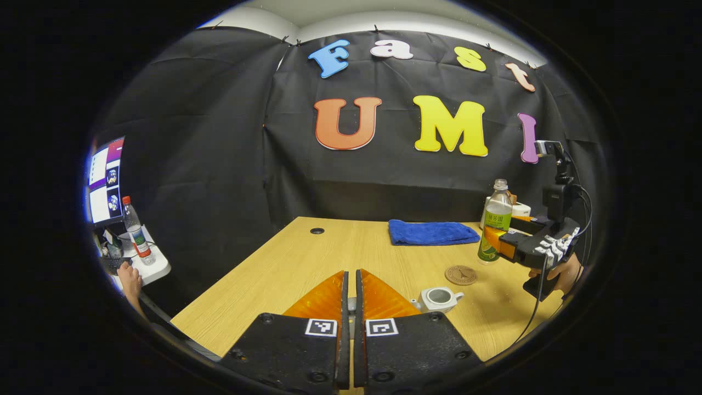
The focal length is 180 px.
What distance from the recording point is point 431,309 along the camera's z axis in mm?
198

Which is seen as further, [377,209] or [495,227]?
[377,209]

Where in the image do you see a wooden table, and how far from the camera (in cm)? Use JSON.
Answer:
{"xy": [307, 258], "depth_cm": 44.2}

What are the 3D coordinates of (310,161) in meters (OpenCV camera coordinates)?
(-0.188, -0.211, 0.753)

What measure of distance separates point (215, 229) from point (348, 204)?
0.613 metres

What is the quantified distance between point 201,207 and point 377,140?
80.4 cm

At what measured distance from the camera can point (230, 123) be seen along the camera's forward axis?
56.3 cm

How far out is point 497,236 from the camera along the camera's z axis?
233 millimetres

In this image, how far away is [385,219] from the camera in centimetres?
73.5

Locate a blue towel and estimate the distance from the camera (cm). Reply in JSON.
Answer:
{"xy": [432, 232], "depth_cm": 57.2}

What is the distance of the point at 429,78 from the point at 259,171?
0.972 m

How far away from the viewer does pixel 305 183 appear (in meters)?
0.777

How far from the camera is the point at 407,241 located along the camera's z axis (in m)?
0.523

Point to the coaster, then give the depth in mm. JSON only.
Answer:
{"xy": [460, 275], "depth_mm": 333}

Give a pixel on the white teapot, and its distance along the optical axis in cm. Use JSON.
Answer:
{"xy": [439, 298], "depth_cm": 22.5}

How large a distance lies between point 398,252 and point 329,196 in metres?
0.414

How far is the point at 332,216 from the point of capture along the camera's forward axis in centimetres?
78.9

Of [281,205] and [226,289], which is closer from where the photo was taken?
[226,289]

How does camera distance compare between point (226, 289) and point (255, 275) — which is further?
point (255, 275)

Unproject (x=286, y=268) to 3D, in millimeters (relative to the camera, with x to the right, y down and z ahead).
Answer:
(-160, 185, 381)

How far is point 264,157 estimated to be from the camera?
30.28 inches
